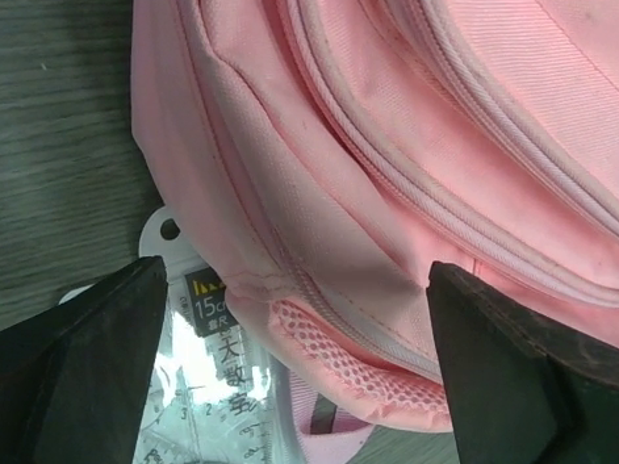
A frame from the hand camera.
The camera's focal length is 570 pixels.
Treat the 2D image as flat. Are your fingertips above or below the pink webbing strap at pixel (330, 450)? above
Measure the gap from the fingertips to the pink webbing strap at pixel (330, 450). 127 millimeters
